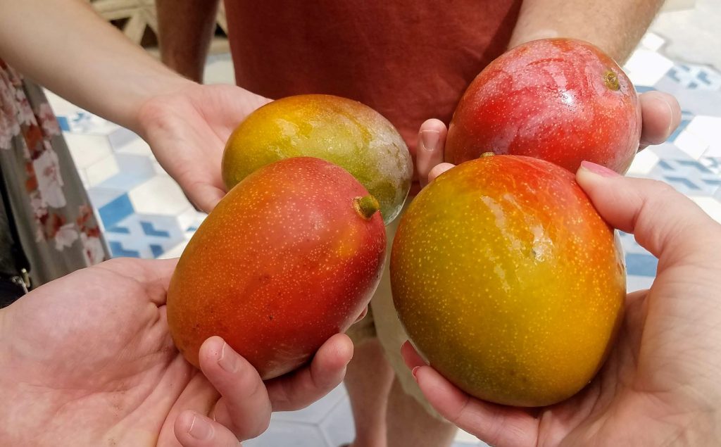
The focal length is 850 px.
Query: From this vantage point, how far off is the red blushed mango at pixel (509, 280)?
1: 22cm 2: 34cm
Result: 2
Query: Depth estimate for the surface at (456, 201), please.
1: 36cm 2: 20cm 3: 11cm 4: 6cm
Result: 1
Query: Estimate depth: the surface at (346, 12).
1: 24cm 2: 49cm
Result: 2
